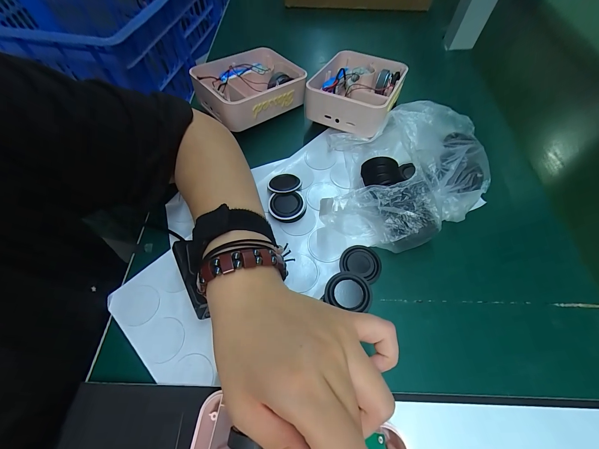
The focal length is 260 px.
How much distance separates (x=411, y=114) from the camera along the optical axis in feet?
0.91

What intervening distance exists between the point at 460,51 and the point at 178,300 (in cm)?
54.5

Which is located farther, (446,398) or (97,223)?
(97,223)

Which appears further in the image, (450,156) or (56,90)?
(450,156)

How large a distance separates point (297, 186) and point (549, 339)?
259 mm

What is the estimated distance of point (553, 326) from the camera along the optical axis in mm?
217

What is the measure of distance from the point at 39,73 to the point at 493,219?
0.48 metres

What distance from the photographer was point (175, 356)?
219mm

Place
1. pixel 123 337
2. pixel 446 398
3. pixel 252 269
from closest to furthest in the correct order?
pixel 252 269, pixel 446 398, pixel 123 337

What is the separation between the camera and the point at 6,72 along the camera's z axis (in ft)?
0.56

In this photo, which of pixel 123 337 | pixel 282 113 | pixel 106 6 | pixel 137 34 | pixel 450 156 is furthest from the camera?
pixel 106 6

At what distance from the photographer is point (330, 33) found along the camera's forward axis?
541mm

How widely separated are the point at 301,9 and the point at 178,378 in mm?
610

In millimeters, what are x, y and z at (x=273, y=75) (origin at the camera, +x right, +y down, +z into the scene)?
(-32, -183, 319)

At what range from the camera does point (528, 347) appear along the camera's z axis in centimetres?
21.2

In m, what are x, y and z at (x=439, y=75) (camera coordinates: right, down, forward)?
(0.253, -0.271, 0.469)

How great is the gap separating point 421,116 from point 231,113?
0.21m

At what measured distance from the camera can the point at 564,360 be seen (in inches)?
8.06

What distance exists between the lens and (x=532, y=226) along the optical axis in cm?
34.9

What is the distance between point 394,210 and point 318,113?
0.16 meters

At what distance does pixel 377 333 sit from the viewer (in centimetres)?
15.1

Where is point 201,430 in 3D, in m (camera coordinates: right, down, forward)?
(-0.062, 0.131, 0.164)

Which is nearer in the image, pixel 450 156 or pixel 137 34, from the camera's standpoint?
pixel 450 156
